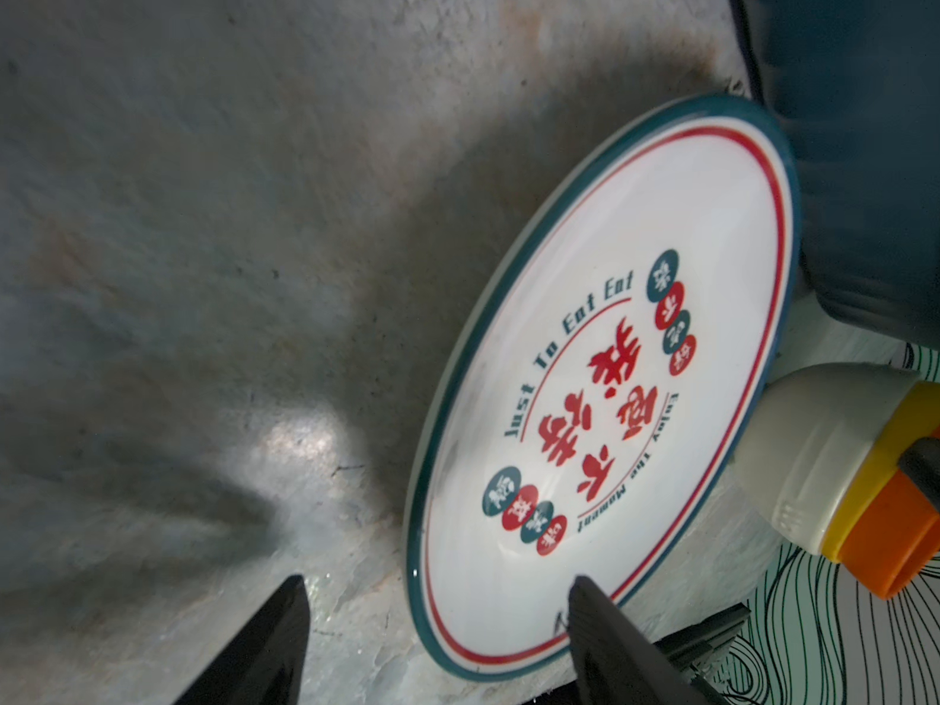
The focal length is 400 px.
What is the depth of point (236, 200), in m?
0.073
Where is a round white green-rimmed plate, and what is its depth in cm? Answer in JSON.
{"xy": [602, 383], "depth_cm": 15.1}
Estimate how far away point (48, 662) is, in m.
0.082
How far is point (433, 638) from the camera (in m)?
0.112
